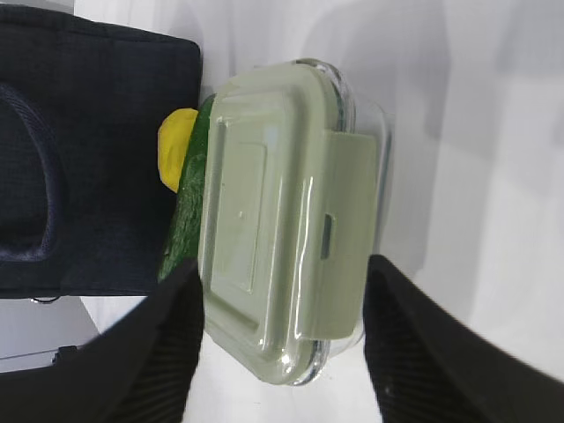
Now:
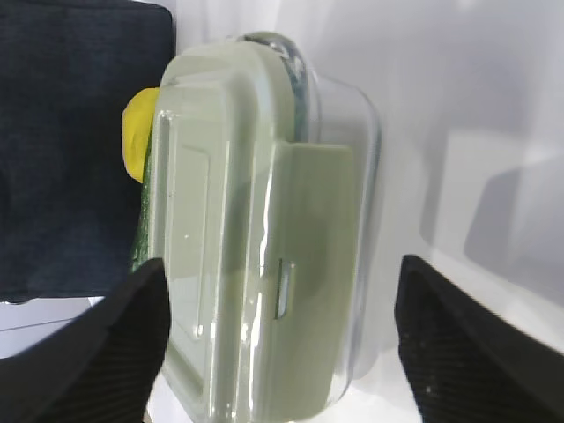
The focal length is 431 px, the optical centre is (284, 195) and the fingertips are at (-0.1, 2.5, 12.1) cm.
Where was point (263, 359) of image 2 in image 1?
[312, 286]
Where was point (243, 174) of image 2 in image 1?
[298, 156]
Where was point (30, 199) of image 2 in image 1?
[74, 202]
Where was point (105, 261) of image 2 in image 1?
[132, 262]
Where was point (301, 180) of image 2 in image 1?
[342, 158]
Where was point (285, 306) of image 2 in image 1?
[328, 249]
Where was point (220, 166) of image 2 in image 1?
[278, 152]
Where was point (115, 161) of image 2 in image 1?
[149, 171]
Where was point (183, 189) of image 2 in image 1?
[237, 177]
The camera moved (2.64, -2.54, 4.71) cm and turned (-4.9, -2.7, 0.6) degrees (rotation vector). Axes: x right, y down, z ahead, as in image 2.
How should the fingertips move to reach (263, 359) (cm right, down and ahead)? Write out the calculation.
Same point in image 1: (312, 286)
Lens distortion: small
With the camera's turn undone = (312, 286) rotated by (4.9, 2.7, -0.6) degrees = (333, 248)
Shift in y = 248 − 359 = -111 px
Pixels from centre = 248 − 195 = 53 px
Depth = (focal length × move down − pixels from centre × move ahead) ÷ shift = (431 × (-2.54) − 53 × 4.71) ÷ (-111) = (-1094.74 − 249.63) ÷ (-111) = -1344.37 ÷ (-111) = 12.1 cm
Right of the camera = (x − centre x) × depth ÷ focal length = (263 − 284) × 12.1 ÷ 431 = -0.6 cm
Down from the camera = (y − centre y) × depth ÷ focal length = (359 − 195) × 12.1 ÷ 431 = 4.6 cm
From the fingertips = (right, down, depth) − fingertips = (-0.6, 4.6, 12.1) − (-0.1, 2.5, 12.1) = (-0.5, 2.1, 0.0) cm
Is that point where the fingertips would close? no
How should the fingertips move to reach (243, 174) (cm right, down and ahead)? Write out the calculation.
Same point in image 1: (298, 156)
Lens distortion: small
With the camera's turn undone = (298, 156) rotated by (4.9, 2.7, -0.6) degrees = (318, 118)
Shift in x = 318 − 243 = 75 px
Pixels from centre = 318 − 284 = 34 px
Depth = (focal length × move right − pixels from centre × move ahead) ÷ shift = (431 × 2.64 − 34 × 4.71) ÷ 75 = (1137.84 − 160.14) ÷ 75 = 977.7 ÷ 75 = 13.0 cm
Right of the camera = (x − centre x) × depth ÷ focal length = (243 − 284) × 13.0 ÷ 431 = -1.2 cm
Down from the camera = (y − centre y) × depth ÷ focal length = (174 − 195) × 13.0 ÷ 431 = -0.6 cm
From the fingertips = (right, down, depth) − fingertips = (-1.2, -0.6, 13.0) − (-0.1, 2.5, 12.1) = (-1.1, -3.1, 0.9) cm
Is that point where the fingertips would close? no
